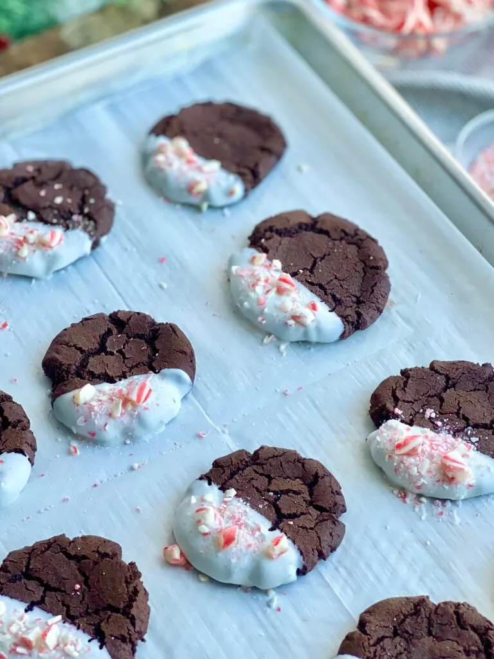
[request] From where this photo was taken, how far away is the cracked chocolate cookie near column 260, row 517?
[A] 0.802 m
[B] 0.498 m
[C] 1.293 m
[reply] [B] 0.498 m
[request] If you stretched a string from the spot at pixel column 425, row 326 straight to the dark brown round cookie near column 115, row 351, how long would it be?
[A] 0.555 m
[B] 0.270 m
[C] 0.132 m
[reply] [C] 0.132 m
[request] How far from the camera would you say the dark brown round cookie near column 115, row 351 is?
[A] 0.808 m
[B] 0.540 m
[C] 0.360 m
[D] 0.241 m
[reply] [B] 0.540 m
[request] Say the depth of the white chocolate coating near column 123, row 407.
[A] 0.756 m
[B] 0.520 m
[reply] [B] 0.520 m
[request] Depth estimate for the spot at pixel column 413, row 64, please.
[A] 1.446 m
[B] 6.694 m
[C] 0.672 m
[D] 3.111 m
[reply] [C] 0.672 m
